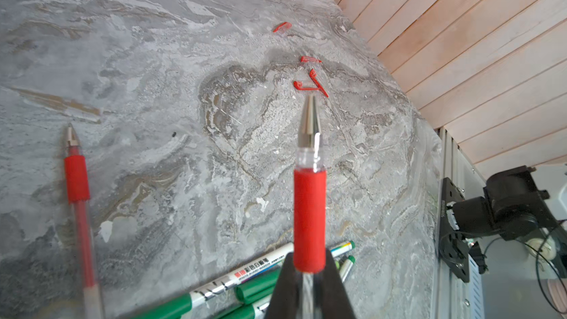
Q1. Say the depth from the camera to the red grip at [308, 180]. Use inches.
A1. 2.7 in, roughly.

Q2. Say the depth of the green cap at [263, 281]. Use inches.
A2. 7.3 in, roughly.

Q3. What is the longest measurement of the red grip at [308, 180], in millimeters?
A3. around 31 mm

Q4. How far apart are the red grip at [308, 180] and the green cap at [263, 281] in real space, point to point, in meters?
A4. Estimated: 0.159 m.

